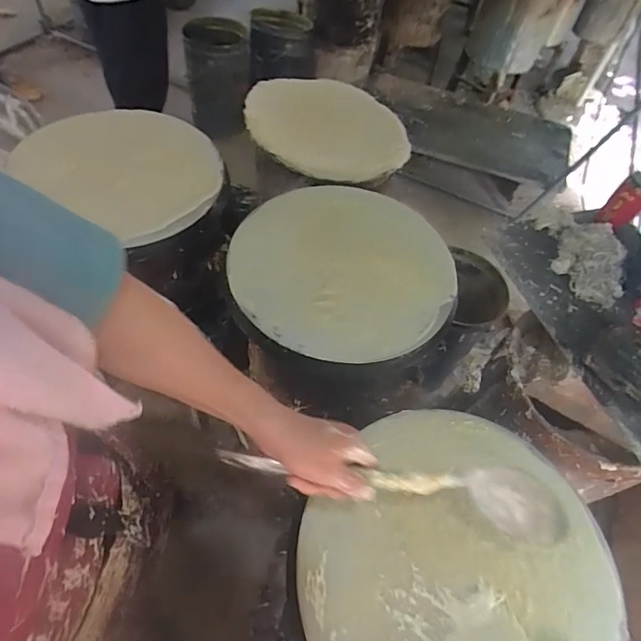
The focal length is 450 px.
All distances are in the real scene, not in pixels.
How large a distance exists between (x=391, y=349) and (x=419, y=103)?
212.9cm

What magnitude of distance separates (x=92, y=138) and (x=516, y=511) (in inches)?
41.53

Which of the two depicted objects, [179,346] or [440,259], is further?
[440,259]

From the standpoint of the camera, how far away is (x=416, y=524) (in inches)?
22.03

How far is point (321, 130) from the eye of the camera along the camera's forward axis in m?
1.07

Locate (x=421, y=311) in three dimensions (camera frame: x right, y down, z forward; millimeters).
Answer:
(165, -14, 735)

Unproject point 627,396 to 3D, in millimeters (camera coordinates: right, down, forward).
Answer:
(480, 119, 701)

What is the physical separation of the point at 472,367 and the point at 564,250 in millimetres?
283

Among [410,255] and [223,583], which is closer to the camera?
[410,255]

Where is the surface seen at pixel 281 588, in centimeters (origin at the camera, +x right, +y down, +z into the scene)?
(-10.3, 71.5, 119.4)

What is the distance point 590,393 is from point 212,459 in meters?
1.00

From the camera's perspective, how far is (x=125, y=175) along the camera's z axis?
97.9 centimetres

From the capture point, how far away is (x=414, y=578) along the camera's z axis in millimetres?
524

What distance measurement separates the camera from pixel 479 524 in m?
0.56

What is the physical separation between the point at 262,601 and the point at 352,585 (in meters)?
0.83

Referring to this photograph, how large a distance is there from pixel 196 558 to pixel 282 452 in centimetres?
105.9

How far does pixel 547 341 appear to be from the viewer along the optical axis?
0.86 meters

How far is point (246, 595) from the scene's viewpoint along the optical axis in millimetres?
1204

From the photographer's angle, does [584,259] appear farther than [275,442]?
Yes

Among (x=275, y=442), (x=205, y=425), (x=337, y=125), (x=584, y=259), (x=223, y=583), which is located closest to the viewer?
(x=275, y=442)

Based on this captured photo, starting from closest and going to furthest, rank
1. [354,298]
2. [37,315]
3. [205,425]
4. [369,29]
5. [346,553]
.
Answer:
[37,315] → [346,553] → [354,298] → [205,425] → [369,29]

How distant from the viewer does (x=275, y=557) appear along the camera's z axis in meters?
1.24

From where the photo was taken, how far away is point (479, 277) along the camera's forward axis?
1388 mm
